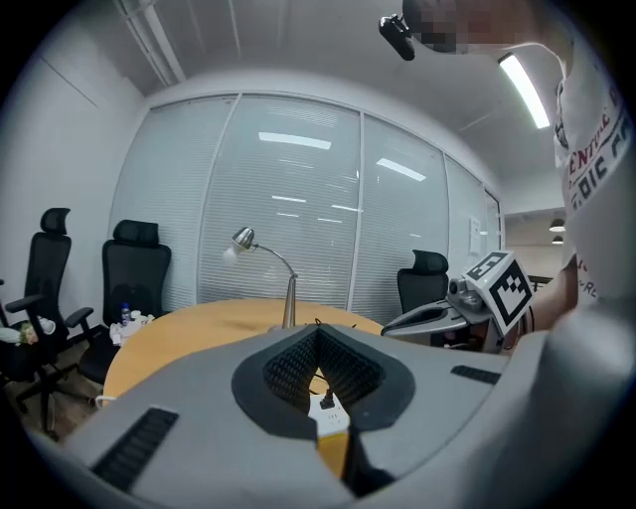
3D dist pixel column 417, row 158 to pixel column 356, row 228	104.4 cm
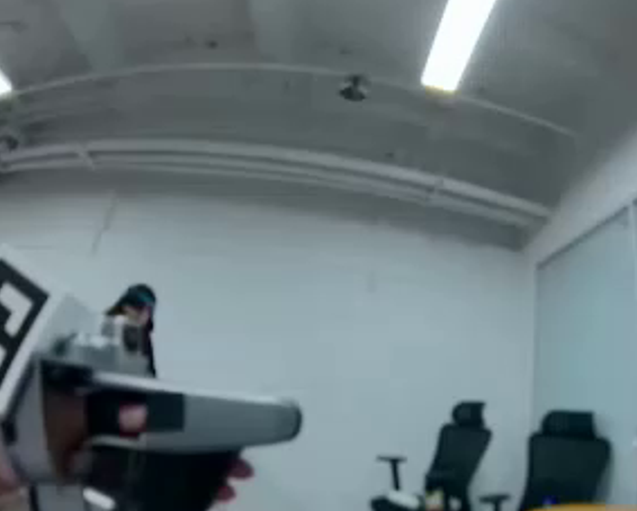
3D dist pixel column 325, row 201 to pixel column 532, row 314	203.2 cm
